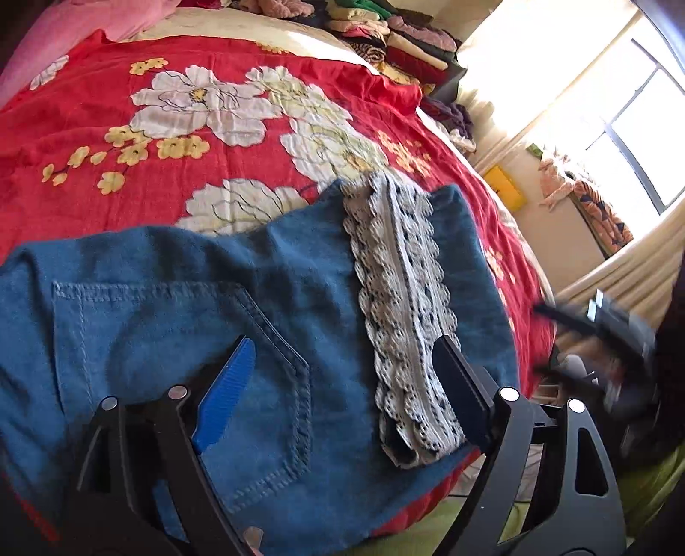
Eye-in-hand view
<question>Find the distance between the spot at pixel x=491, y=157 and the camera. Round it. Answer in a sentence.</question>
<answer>The estimated depth of the spot at pixel x=491, y=157 from the camera is 135cm.</answer>
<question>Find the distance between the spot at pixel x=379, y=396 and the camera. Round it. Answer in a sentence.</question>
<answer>The estimated depth of the spot at pixel x=379, y=396 from the camera is 13cm.</answer>
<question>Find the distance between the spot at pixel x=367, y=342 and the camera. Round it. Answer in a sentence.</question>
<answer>The estimated depth of the spot at pixel x=367, y=342 from the camera is 14cm.</answer>
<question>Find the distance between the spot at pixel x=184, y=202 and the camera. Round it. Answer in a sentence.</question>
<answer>The estimated depth of the spot at pixel x=184, y=202 from the camera is 14cm.</answer>
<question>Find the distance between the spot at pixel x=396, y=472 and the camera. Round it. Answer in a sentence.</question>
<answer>The estimated depth of the spot at pixel x=396, y=472 from the camera is 11cm.</answer>
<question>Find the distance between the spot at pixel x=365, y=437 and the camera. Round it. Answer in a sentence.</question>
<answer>The estimated depth of the spot at pixel x=365, y=437 from the camera is 12cm.</answer>
